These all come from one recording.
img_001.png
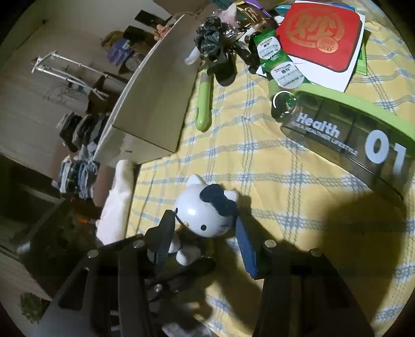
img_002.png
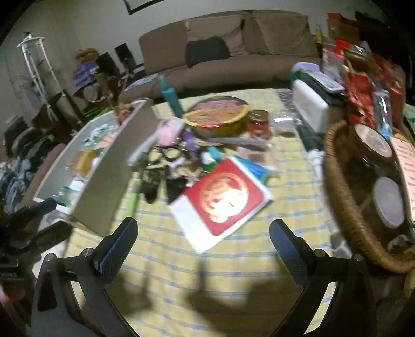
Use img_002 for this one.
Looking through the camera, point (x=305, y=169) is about 26.0 cm away.
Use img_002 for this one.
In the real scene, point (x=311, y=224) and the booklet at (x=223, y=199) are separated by 14.7 cm, point to point.
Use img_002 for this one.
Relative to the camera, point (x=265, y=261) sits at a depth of 18.2 cm.
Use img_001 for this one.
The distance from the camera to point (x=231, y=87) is 19.3 cm.
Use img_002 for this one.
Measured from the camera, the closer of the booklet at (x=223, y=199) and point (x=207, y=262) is point (x=207, y=262).
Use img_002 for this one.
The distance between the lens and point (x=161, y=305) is 16.4 cm.
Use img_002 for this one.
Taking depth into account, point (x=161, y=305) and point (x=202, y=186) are 20.5 cm apart.
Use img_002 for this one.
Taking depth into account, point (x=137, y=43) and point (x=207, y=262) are 206.0 cm apart.
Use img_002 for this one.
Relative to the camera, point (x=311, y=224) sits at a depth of 19.2 cm.
